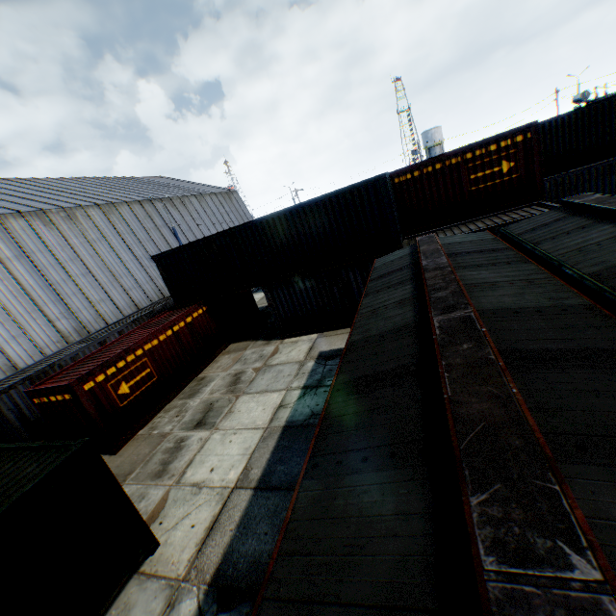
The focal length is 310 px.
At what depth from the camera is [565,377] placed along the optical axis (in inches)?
107

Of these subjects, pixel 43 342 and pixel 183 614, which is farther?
pixel 43 342

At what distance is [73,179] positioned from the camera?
33938 mm

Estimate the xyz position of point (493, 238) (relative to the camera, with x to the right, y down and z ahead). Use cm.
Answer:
(474, -179, 788)

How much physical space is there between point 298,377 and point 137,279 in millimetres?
20308

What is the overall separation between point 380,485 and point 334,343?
1119 centimetres

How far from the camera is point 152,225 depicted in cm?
2944

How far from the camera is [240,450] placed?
8.89 m

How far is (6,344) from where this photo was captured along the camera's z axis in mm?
17062

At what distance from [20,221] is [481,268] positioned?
26.7m

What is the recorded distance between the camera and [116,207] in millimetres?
26719

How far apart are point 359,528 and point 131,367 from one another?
40.4ft

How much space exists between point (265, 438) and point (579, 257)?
8411 mm

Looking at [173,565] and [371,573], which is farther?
[173,565]

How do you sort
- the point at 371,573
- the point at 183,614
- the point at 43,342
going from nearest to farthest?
the point at 371,573, the point at 183,614, the point at 43,342

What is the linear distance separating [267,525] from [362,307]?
195 inches

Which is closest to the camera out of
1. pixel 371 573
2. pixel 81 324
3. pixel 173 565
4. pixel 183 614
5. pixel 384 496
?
pixel 371 573

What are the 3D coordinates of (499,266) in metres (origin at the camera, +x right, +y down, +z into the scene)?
(3.60, -0.79, 5.80)

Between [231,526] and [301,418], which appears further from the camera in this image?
[301,418]

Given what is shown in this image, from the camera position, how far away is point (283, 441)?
868 centimetres

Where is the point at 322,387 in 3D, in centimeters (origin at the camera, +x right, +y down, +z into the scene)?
(51, 273, 1057)

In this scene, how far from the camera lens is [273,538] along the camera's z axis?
241 inches

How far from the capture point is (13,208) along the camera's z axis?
68.5 feet
